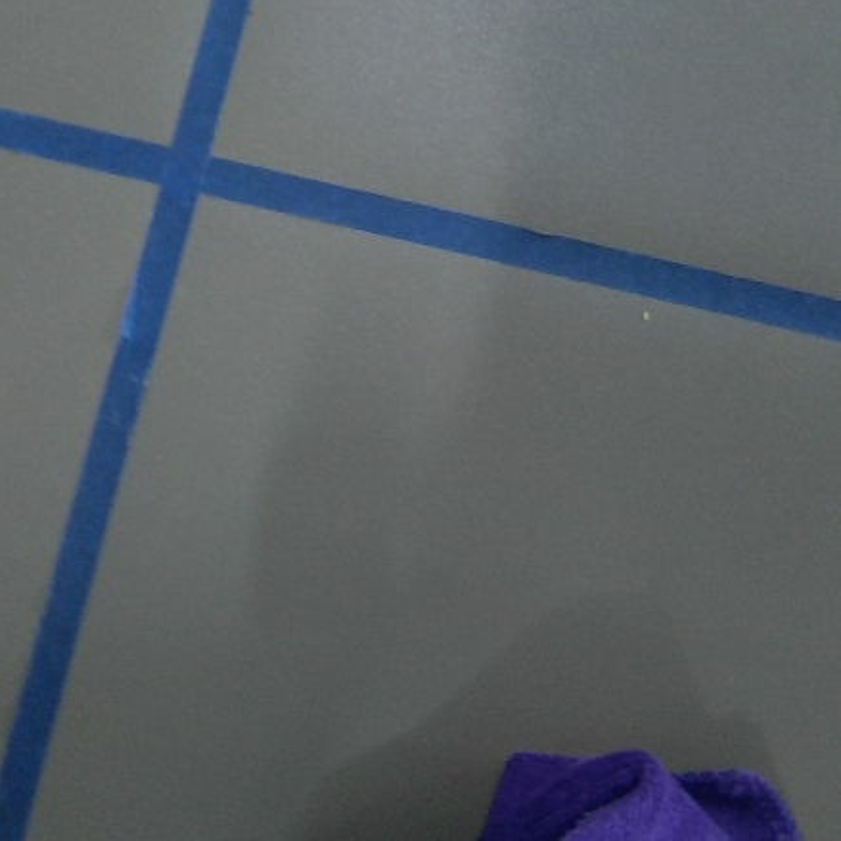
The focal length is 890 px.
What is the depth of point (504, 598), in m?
0.217
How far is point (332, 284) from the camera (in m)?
0.221
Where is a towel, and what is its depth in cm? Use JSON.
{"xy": [608, 797], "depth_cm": 18.3}
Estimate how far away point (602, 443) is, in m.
0.220
